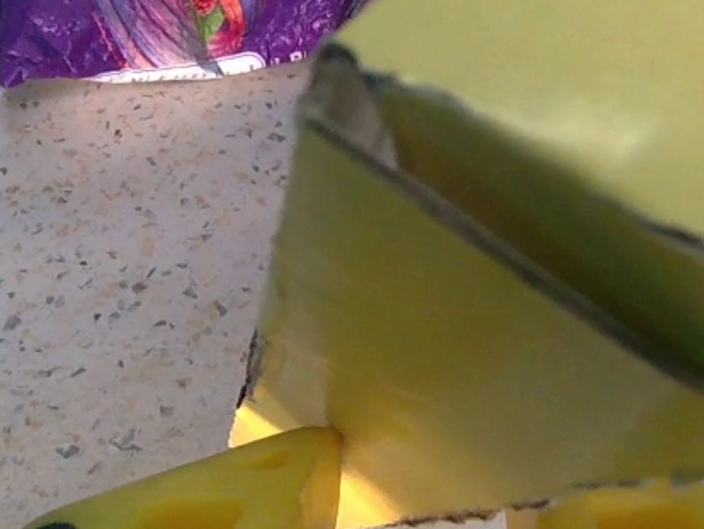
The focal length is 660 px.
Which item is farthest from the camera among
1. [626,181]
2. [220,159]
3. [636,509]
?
[220,159]

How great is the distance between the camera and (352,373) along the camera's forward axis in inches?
2.90

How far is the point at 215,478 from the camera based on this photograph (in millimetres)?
77

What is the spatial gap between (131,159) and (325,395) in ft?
0.427

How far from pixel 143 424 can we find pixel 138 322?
0.025 m

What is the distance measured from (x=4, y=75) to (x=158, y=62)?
0.039m

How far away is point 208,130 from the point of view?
19.6cm

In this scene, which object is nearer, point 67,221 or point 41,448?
point 41,448

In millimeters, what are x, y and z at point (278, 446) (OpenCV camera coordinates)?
(-9, 22, 85)

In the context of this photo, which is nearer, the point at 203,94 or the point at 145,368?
the point at 145,368

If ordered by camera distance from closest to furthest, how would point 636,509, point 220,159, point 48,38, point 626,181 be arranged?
point 626,181
point 636,509
point 48,38
point 220,159

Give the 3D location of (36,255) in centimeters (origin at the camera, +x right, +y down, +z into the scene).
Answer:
(-7.9, -0.2, 17.4)

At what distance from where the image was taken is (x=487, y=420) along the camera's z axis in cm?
6.3

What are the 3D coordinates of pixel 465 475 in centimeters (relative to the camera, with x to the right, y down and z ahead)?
(1.3, 2.3, 7.3)

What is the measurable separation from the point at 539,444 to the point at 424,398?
13mm

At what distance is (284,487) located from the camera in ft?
0.244

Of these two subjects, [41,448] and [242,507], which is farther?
[41,448]

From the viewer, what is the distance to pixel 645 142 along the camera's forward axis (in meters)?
0.042

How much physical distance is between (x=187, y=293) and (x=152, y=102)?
0.064 meters

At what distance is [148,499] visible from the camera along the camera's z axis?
0.239 feet

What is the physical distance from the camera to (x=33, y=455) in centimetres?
15.2

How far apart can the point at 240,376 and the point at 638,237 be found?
133 millimetres

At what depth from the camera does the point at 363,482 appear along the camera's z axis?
94 millimetres
